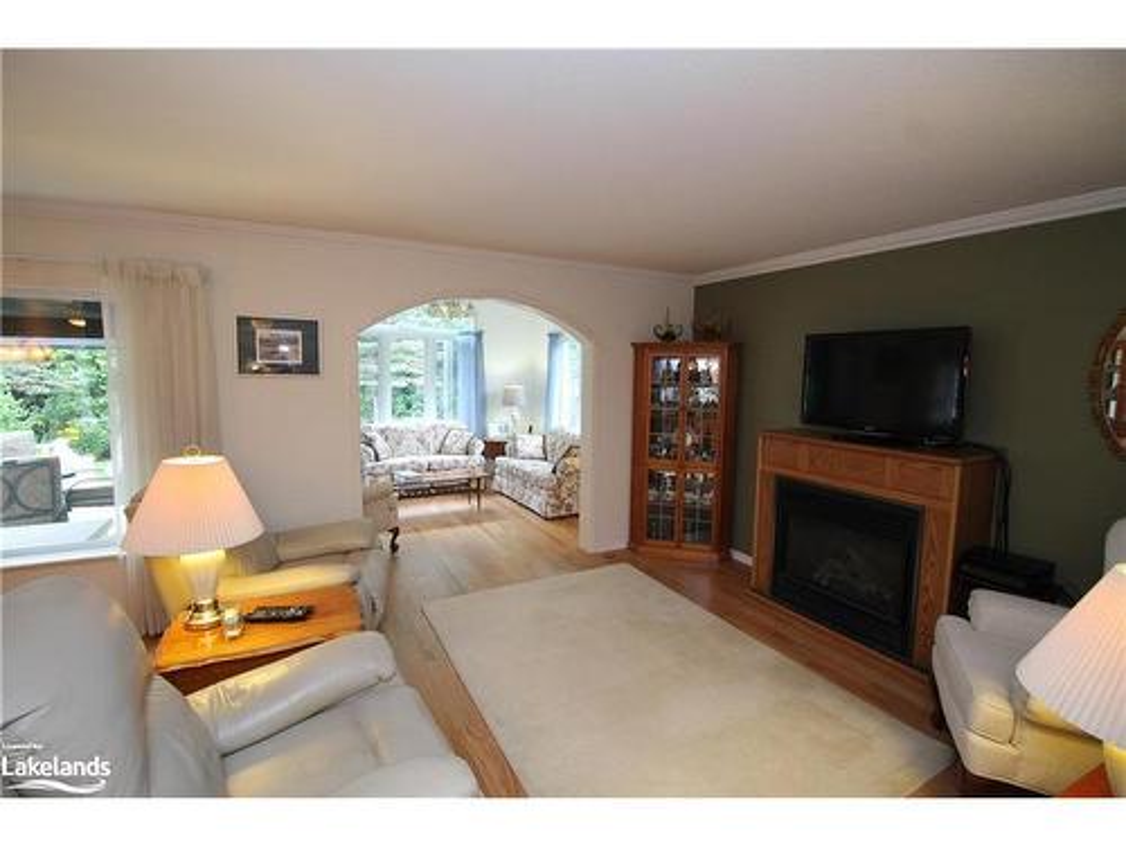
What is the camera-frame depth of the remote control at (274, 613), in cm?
200.4
